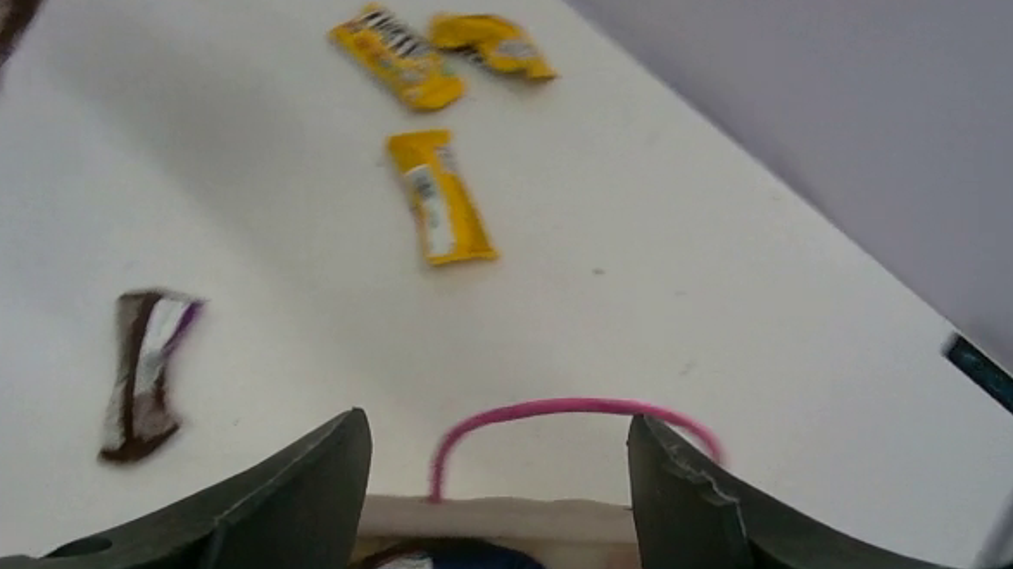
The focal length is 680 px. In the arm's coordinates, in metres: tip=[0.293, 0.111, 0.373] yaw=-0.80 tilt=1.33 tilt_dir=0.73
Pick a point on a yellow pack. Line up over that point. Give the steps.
Yellow pack: at (451, 230)
Spot straight below the gripper: (443, 554)
Error right in the picture ≈ -0.001 m
Error up in the picture ≈ 0.279 m
Picture right, in the arm's axes = (cos(yaw), sin(yaw)) = (cos(-0.80), sin(-0.80)) = (0.697, -0.717)
Picture up, in the arm's axes = (-sin(yaw), cos(yaw)) = (0.717, 0.697)
Move = error right × picture right + error up × picture up = -0.001 × (0.697, -0.717) + 0.279 × (0.717, 0.697) = (0.199, 0.195) m
New position = tip + move = (0.293, 0.111) + (0.199, 0.195) = (0.492, 0.306) m
Length of the move = √(0.199² + 0.195²) = 0.279 m
Lined up to begin with (within 0.02 m)? 0.279 ≥ 0.02, so no
